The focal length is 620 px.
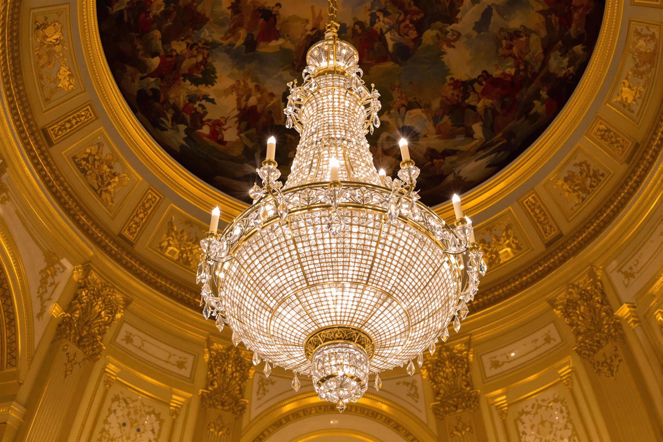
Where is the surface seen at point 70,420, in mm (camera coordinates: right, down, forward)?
(-3387, 2585, 7996)

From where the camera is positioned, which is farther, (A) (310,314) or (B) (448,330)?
(B) (448,330)

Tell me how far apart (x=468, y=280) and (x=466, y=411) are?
16.0 ft

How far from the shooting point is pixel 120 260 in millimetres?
9867

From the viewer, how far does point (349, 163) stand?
5.73 metres

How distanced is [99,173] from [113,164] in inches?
12.1

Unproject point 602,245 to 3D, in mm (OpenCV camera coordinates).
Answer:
(4173, 382, 9484)

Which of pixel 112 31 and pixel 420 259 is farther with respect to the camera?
pixel 112 31

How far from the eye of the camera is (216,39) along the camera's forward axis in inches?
451

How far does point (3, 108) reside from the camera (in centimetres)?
845

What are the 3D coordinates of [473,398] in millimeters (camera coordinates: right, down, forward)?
(2188, 2735, 9484)

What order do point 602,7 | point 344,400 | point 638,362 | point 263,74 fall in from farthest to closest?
1. point 263,74
2. point 602,7
3. point 638,362
4. point 344,400

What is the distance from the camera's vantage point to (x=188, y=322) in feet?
33.8

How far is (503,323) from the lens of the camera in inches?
405

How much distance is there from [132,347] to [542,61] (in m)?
8.53

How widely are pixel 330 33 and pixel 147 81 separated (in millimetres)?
5122

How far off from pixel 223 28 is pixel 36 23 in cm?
338

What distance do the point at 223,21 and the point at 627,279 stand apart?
8.09 m

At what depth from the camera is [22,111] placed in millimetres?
8852

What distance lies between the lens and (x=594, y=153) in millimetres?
10258

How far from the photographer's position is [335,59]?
677cm

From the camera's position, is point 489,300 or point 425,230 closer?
point 425,230

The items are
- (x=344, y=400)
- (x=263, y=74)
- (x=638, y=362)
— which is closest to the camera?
(x=344, y=400)
